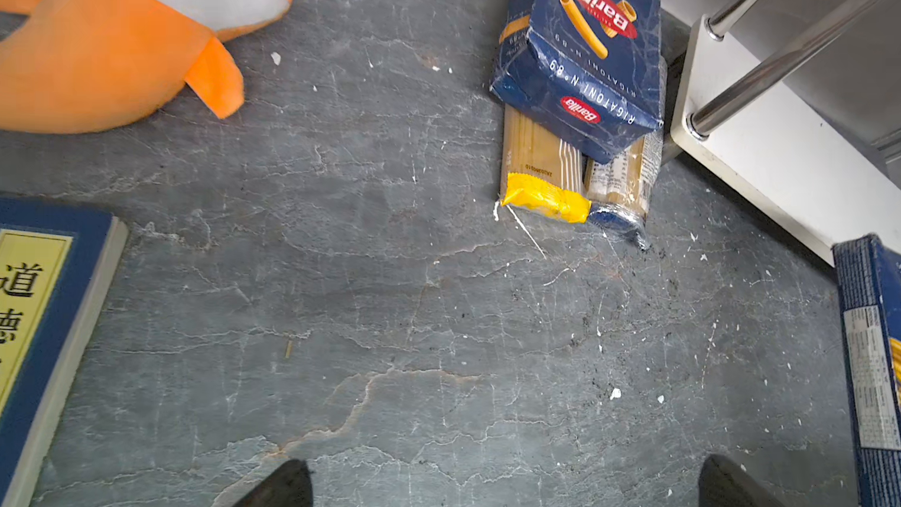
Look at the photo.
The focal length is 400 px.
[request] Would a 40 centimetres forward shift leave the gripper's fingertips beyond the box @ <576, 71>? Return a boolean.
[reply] True
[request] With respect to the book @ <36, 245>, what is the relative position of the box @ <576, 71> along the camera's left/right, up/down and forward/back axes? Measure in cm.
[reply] 30 centimetres to the right / 13 centimetres up / 10 centimetres forward.
